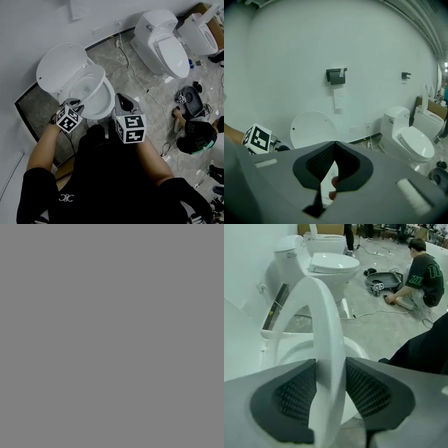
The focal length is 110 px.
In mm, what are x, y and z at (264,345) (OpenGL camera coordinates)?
(-283, -50, -416)

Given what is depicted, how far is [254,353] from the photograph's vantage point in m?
0.362

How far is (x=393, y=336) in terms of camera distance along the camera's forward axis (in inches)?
39.98

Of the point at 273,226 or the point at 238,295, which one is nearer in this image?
the point at 238,295

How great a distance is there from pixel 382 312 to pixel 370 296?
0.846ft

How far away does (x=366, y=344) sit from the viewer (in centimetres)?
96.9

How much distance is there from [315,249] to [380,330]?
1427mm

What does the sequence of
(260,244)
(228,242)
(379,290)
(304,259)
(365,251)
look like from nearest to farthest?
(228,242), (260,244), (304,259), (379,290), (365,251)

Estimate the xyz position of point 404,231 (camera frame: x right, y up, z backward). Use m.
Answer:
(2.422, 3.257, -2.471)

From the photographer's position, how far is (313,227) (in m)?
1.131

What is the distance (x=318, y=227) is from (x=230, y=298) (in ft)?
5.966

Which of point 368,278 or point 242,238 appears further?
point 368,278

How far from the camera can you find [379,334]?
1.021 m

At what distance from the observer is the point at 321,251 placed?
1.362 meters

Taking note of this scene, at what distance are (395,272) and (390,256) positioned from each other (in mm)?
1164

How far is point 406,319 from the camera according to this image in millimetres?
1123

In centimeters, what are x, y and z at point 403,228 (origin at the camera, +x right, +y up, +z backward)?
(238.8, 331.0, -242.0)

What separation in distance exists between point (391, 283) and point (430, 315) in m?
0.621

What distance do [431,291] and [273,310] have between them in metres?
1.540

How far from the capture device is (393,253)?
212.8cm

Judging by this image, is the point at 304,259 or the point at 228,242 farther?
the point at 304,259

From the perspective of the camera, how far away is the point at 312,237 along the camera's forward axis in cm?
117.9

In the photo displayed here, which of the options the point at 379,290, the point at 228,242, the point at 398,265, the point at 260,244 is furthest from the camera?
the point at 398,265
